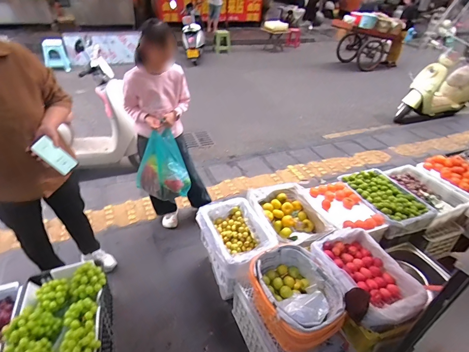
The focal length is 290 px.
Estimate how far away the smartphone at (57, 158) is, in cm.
111.7
